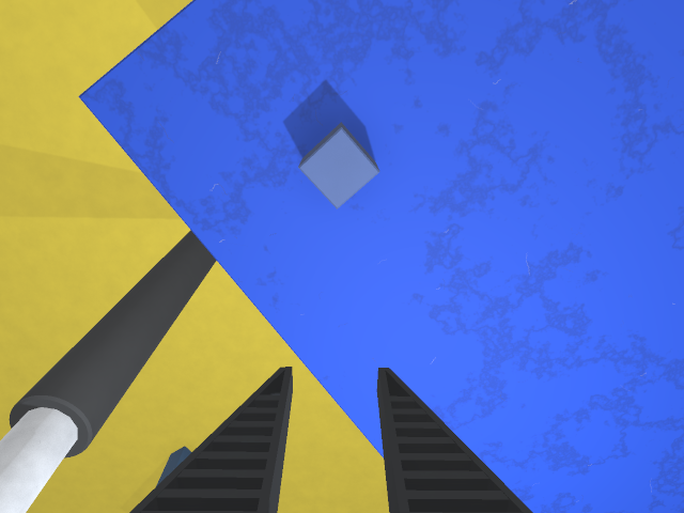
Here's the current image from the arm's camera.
Input: Please report the distance between the lens and point (265, 195). Report lengths in cm.
Output: 40.8 centimeters
Input: What distance separates the block at (339, 166) from the camera? Report lengths in cm.
Output: 35.1 centimeters
Input: Find the depth of point (358, 496). Report lengths in cm.
Output: 182.4 centimeters
Input: Depth to point (640, 81), please. Report lengths in cm.
Output: 37.3 centimeters
Input: depth from camera for point (93, 270)
Report lengths in cm.
Output: 143.7 centimeters
Input: Guess how far point (59, 35) is from the lens. Report lengths in cm.
Output: 118.0 centimeters
Input: Range to point (376, 121)? Report lengths in cm.
Output: 38.4 centimeters
Input: How far back from the lens is point (584, 41)? Report lengths in cm.
Output: 36.1 centimeters
